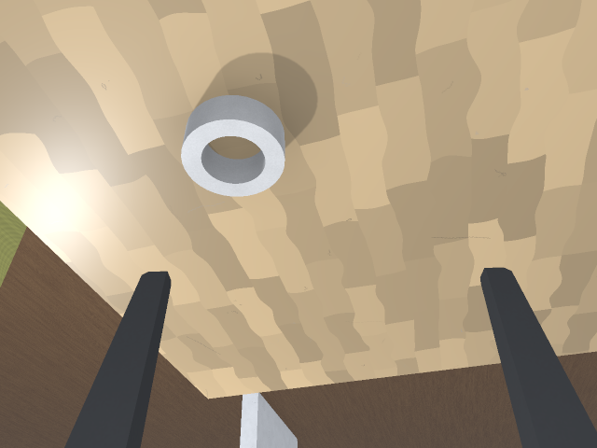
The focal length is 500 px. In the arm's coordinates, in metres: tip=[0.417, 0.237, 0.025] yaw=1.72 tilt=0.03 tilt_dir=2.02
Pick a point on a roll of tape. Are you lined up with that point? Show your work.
Roll of tape: at (239, 123)
Going straight down, the gripper lands at: (308, 42)
Error right in the image ≈ -0.034 m
Error up in the image ≈ -0.028 m
Image right, in the arm's axes = (cos(yaw), sin(yaw)) = (cos(1.72), sin(1.72)) = (-0.149, 0.989)
Image up, in the arm's axes = (-sin(yaw), cos(yaw)) = (-0.989, -0.149)
Move = error right × image right + error up × image up = -0.034 × (-0.149, 0.989) + (-0.028) × (-0.989, -0.149) = (0.033, -0.029) m
New position = tip + move = (0.417, 0.237) + (0.033, -0.029) = (0.450, 0.208) m
Length of the move = √(0.033² + (-0.029)²) = 0.044 m
Lined up (within 0.02 m)? 0.044 ≥ 0.02, so no
